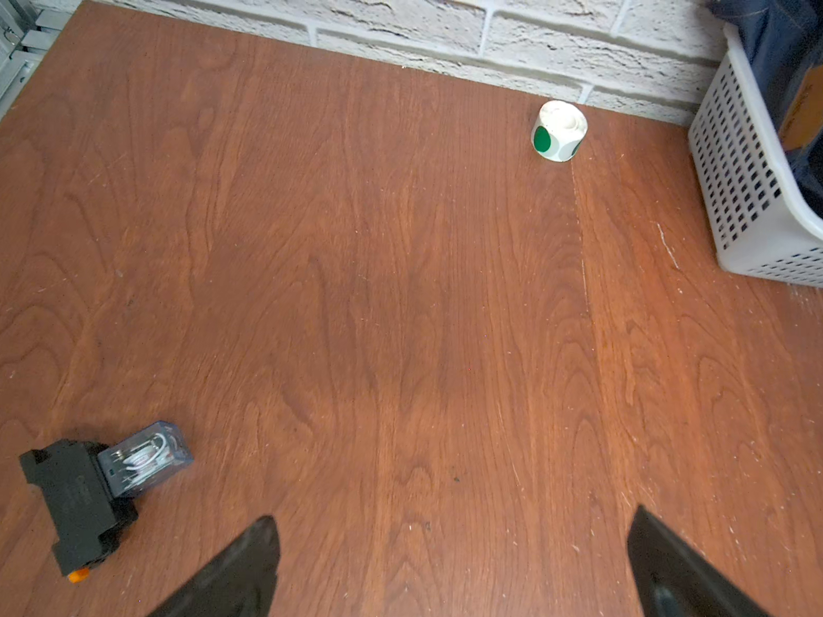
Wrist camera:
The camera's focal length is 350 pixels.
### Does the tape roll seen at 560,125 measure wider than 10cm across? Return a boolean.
false

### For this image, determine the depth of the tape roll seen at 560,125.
37.7cm

